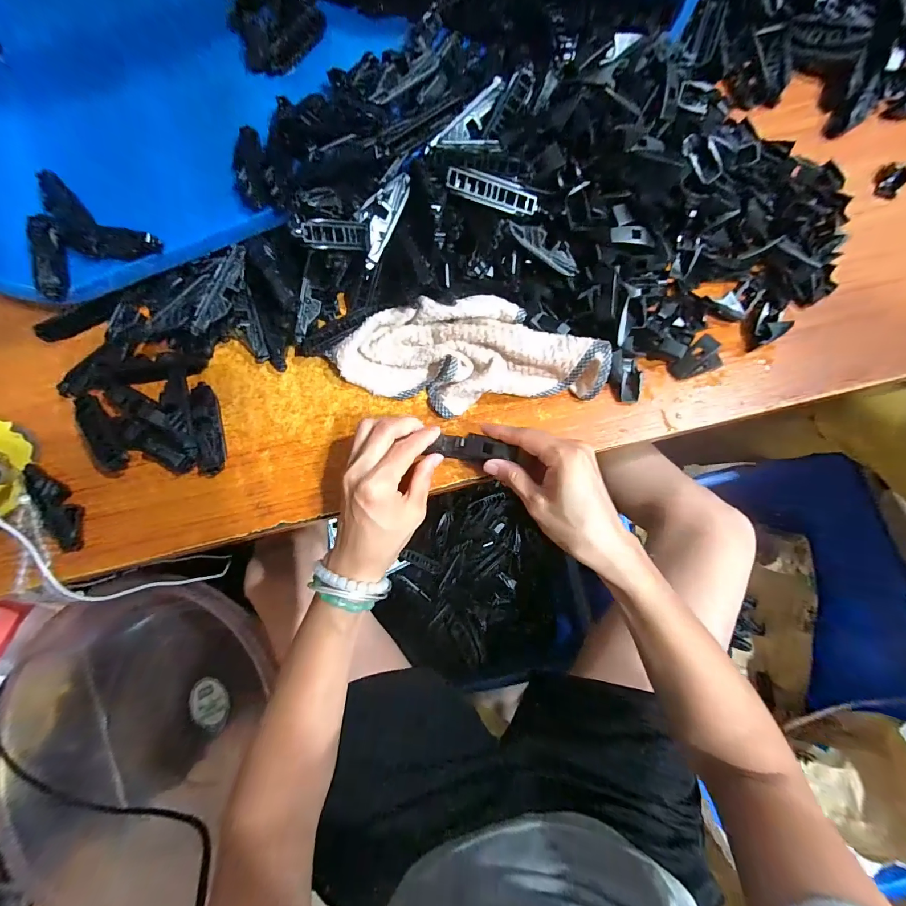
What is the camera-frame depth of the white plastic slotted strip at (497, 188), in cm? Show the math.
Opposite edges: (446, 174), (538, 207)
Real size parallel to the image plane: about 7.8 cm
Size in pixels = sqrt((538 - 446)^2 + (207 - 174)^2) = 98 px
Focal length: about 390 px
Depth = focal length * real size / size in pixels = 390 * 7.8 / 98 = 31.0 cm
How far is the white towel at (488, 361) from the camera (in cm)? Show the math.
Opposite edges: (332, 361), (611, 352)
Real size parallel to the image plane: about 24.1 cm
Size in pixels = sqrt((611 - 332)^2 + (361 - 352)^2) = 279 px
Depth = focal length * real size / size in pixels = 390 * 24.1 / 279 = 33.7 cm
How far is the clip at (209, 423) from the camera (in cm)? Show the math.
Opposite edges: (203, 382), (213, 476)
Real size parallel to the image plane: about 8.0 cm
Size in pixels = sqrt((213 - 203)^2 + (476 - 382)^2) = 95 px
Depth = focal length * real size / size in pixels = 390 * 8.0 / 95 = 32.8 cm
